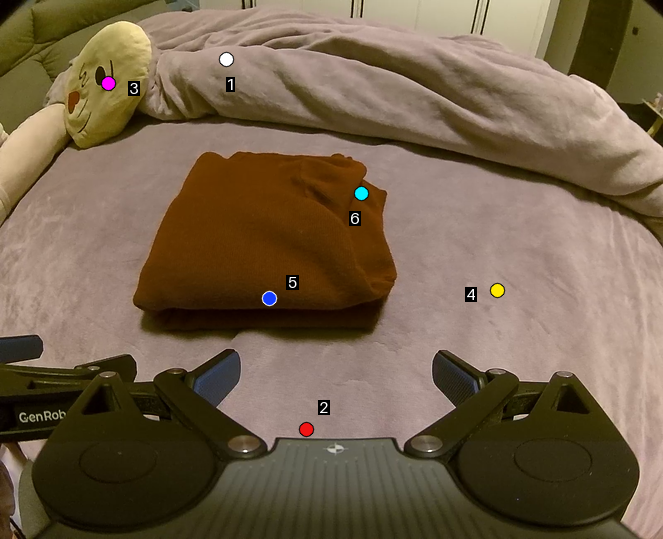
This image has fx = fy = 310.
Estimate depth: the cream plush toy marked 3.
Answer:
382 mm
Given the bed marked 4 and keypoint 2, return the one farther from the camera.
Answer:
the bed marked 4
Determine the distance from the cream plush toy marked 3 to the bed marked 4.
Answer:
725 mm
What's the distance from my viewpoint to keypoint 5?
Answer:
231 mm
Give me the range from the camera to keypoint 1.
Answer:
439 mm
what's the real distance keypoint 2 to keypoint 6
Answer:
235 mm
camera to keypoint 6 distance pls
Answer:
319 mm
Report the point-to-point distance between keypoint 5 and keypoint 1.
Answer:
493 mm
